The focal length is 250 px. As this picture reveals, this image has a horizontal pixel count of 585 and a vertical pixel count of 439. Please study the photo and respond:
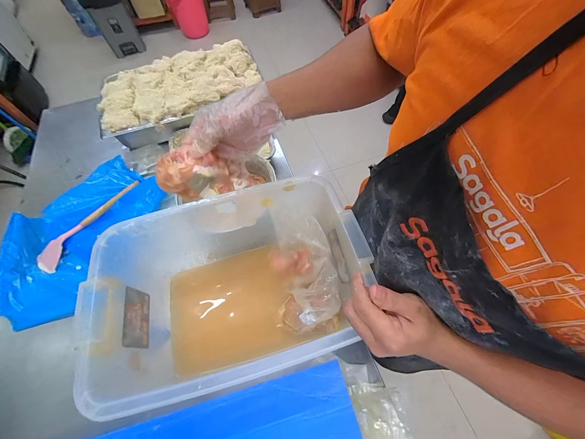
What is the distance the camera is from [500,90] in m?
0.165

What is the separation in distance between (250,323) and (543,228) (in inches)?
19.50

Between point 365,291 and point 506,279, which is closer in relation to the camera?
point 506,279

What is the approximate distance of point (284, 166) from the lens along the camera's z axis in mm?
790

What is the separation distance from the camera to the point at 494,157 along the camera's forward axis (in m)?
0.176

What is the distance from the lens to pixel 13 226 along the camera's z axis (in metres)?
0.596

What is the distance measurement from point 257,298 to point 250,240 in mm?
129

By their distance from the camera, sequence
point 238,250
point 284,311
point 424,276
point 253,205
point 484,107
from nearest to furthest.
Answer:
point 484,107 < point 424,276 < point 253,205 < point 284,311 < point 238,250

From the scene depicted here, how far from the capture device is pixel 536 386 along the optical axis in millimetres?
263

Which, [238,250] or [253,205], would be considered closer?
[253,205]

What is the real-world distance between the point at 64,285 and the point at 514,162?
84.8 centimetres

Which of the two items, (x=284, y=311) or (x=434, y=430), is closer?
(x=284, y=311)

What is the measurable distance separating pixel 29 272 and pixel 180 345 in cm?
45.8

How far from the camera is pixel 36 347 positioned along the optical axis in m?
0.543

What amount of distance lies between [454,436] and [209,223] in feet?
4.408

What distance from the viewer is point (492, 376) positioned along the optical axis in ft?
0.912

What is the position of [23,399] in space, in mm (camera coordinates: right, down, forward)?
(-533, 357, 495)

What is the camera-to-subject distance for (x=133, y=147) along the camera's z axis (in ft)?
2.600

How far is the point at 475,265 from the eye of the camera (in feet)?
0.595

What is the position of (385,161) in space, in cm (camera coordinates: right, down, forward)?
(10.5, -6.5, 28.2)

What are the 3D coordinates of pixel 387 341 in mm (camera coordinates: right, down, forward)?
(94, 121, 247)

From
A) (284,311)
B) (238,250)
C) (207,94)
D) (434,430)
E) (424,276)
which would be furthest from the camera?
(434,430)

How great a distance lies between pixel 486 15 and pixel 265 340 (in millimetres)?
556
